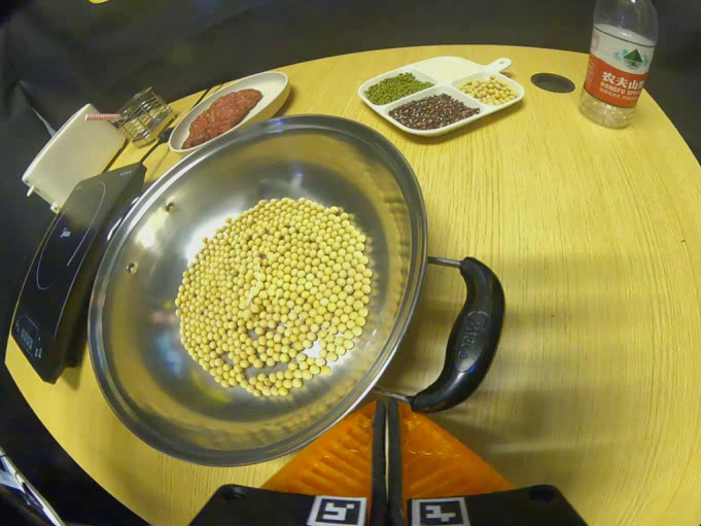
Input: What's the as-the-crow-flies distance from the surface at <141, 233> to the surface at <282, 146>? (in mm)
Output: 165
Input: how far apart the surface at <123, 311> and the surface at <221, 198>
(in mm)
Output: 153
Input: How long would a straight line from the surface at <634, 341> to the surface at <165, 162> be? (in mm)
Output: 635
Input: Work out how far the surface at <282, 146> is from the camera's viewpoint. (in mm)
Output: 264
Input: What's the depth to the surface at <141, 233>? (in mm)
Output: 276
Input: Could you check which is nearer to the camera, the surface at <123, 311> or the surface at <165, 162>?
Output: surface at <123, 311>
